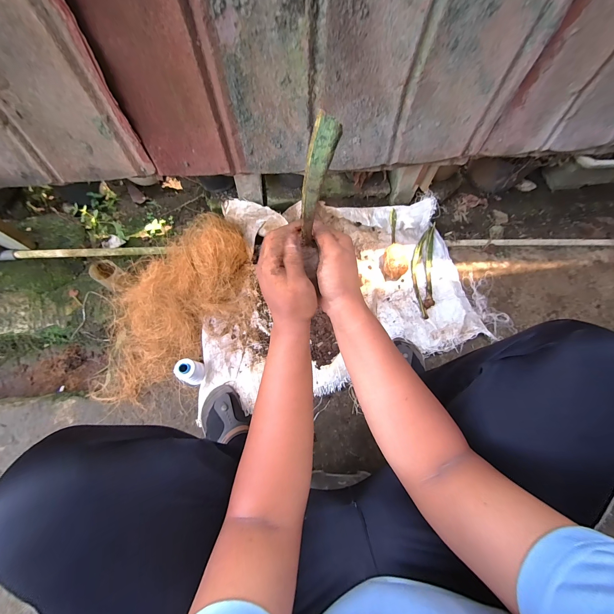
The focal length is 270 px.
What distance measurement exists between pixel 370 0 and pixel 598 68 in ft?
1.660

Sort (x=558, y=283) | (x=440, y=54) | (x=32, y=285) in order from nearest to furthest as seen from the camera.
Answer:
(x=440, y=54), (x=32, y=285), (x=558, y=283)

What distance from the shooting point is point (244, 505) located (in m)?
0.303

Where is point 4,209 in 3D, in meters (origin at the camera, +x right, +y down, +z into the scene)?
(-0.909, -0.294, 0.809)

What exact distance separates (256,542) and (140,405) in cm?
57.0

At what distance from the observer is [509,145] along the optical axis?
687 millimetres

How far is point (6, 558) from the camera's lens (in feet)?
0.762

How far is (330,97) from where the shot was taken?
548 millimetres

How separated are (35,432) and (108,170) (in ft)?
2.208

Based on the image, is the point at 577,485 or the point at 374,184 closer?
the point at 577,485

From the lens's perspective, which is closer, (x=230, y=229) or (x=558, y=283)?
(x=230, y=229)

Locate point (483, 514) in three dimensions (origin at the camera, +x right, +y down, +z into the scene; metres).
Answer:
(0.170, 0.199, 0.259)

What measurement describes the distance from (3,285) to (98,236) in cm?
27.8

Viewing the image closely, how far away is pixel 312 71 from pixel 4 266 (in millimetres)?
965

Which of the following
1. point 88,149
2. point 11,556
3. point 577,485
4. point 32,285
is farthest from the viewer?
point 32,285

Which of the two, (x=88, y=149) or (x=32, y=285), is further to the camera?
(x=32, y=285)

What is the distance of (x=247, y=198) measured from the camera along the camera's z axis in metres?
0.845

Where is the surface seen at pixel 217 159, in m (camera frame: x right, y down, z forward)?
(-0.212, -0.351, 0.640)

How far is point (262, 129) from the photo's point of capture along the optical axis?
23.30 inches

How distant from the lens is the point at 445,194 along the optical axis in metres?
0.927

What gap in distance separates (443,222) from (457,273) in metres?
0.207

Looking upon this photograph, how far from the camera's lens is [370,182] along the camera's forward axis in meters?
0.902

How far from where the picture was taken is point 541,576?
20.4cm
